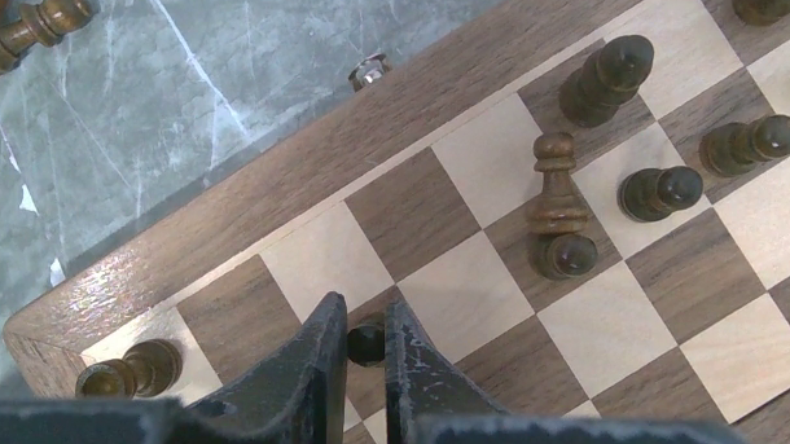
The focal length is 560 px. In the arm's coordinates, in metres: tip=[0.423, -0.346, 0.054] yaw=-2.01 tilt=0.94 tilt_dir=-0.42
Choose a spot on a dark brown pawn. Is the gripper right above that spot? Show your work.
Dark brown pawn: pixel (740, 145)
Where the gripper would land: (375, 304)
Error right in the image ≈ 0.100 m
Error up in the image ≈ 0.046 m
Image right, in the arm's axes = (cos(yaw), sin(yaw)) = (cos(-2.01), sin(-2.01)) = (-0.425, -0.905)
Image up, in the arm's axes = (-sin(yaw), cos(yaw)) = (0.905, -0.425)
Move = error right * image right + error up * image up = 0.100 * (-0.425, -0.905) + 0.046 * (0.905, -0.425) = (-0.001, -0.110) m
Target = tip + move = (0.423, -0.346) + (-0.001, -0.110) = (0.422, -0.456) m
Length of the move = sqrt((-0.001)^2 + (-0.110)^2) = 0.110 m
Lined up (within 0.02 m)? 0.110 >= 0.02, so no
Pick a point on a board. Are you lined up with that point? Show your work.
Board: pixel (751, 317)
Where the gripper would land: (375, 304)
Error right in the image ≈ 0.111 m
Error up in the image ≈ -0.002 m
Image right, in the arm's axes = (cos(yaw), sin(yaw)) = (cos(-2.01), sin(-2.01)) = (-0.425, -0.905)
Image up, in the arm's axes = (-sin(yaw), cos(yaw)) = (0.905, -0.425)
Move = error right * image right + error up * image up = 0.111 * (-0.425, -0.905) + (-0.002) * (0.905, -0.425) = (-0.049, -0.100) m
Target = tip + move = (0.423, -0.346) + (-0.049, -0.100) = (0.374, -0.446) m
Length of the move = sqrt((-0.049)^2 + (-0.100)^2) = 0.111 m
Lined up (within 0.02 m)? 0.111 >= 0.02, so no
